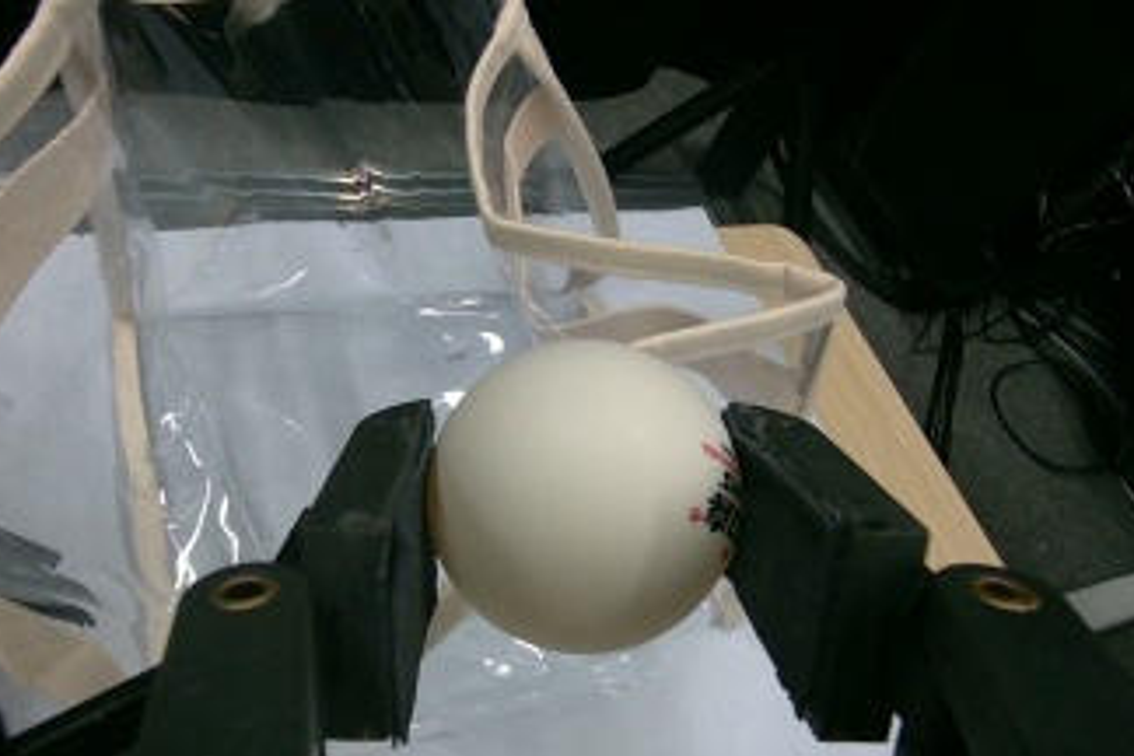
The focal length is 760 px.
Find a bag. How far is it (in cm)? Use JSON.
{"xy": [106, 362], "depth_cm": 33.8}
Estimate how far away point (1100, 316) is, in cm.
162.1
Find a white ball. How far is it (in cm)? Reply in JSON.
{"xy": [582, 516], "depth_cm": 8.3}
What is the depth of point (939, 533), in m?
0.448
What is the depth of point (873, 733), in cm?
7.7
